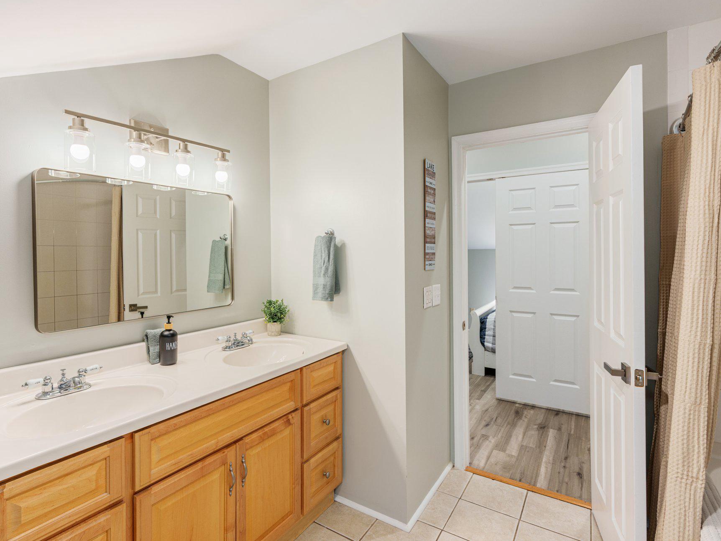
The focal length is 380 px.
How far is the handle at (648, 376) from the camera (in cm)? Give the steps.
Edges: (633, 377), (661, 377)
Real size ≈ 10.3 cm
Apparent size = 661 − 633 = 28 px
Depth = focal length × real size ÷ apparent size = 380 × 10.3 ÷ 28 = 139.8 cm
